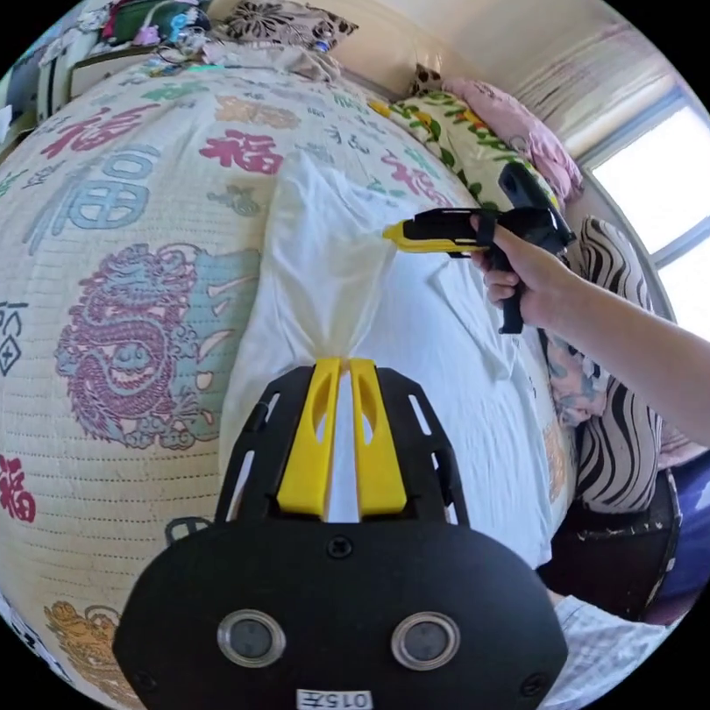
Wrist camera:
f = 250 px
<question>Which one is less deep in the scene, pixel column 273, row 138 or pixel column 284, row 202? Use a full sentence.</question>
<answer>Checking pixel column 273, row 138 against pixel column 284, row 202, the one with less depth is pixel column 284, row 202.</answer>
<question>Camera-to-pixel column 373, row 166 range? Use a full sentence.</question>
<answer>From the viewpoint of this photo, pixel column 373, row 166 is 392mm away.</answer>
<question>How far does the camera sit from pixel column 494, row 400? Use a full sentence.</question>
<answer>Pixel column 494, row 400 appears at a camera distance of 302mm.</answer>
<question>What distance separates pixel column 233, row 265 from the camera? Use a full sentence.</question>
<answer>The distance between the lens and pixel column 233, row 265 is 186mm.</answer>
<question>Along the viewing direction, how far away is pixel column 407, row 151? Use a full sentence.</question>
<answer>Relative to the camera, pixel column 407, row 151 sits at a depth of 562mm.</answer>
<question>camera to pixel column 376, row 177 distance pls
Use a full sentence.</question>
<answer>The distance from the camera to pixel column 376, row 177 is 370mm.</answer>
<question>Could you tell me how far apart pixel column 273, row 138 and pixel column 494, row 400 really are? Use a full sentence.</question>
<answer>Pixel column 494, row 400 lies at a distance from pixel column 273, row 138 of about 513mm.</answer>
